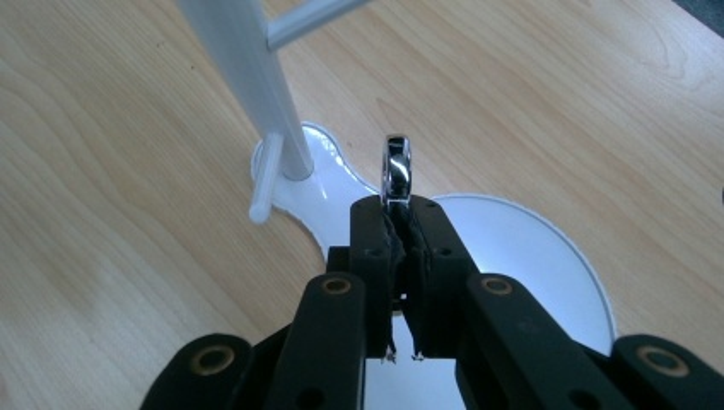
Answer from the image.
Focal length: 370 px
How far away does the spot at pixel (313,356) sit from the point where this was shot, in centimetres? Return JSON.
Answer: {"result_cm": 5}
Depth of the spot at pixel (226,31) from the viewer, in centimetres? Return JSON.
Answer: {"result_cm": 10}
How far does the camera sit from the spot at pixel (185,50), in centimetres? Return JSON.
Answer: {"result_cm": 26}
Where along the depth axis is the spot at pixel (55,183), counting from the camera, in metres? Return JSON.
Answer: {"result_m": 0.24}
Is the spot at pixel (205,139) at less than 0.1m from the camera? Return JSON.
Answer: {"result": false}
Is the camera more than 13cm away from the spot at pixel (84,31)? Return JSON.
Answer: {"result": true}
